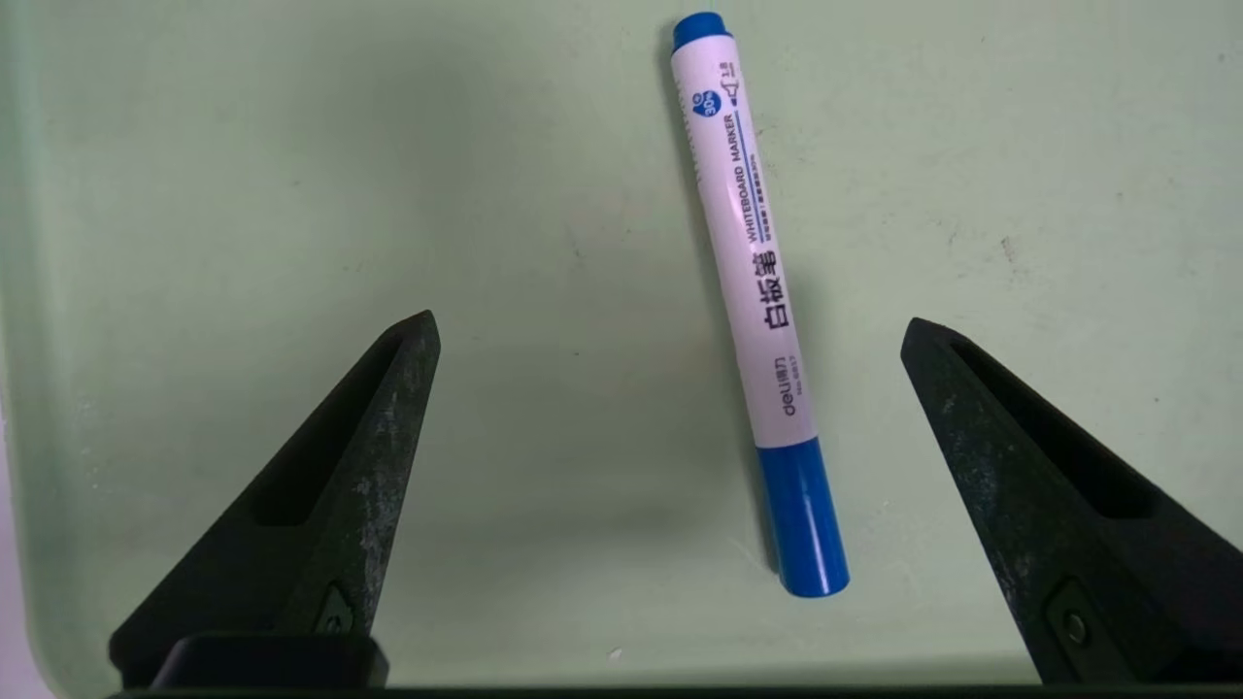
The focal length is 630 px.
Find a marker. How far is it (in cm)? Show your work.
Pixel: (714, 105)
Edges: (728, 311), (789, 298)
Size in pixels = √((789 - 728)² + (311 - 298)²) = 62 px
Real size ≈ 1.5 cm
Distance from the camera = focal length · real size / size in pixels = 630 · 1.5 / 62 = 15.2 cm
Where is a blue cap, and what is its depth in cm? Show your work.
Pixel: (796, 483)
Edges: (789, 445), (818, 596)
Size in pixels = √((818 - 789)² + (596 - 445)²) = 154 px
Real size ≈ 3.8 cm
Distance from the camera = focal length · real size / size in pixels = 630 · 3.8 / 154 = 15.5 cm
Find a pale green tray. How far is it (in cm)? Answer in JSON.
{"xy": [299, 168], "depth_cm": 17.4}
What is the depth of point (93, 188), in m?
0.179
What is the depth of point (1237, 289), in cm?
15.7
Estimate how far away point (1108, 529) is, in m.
0.073
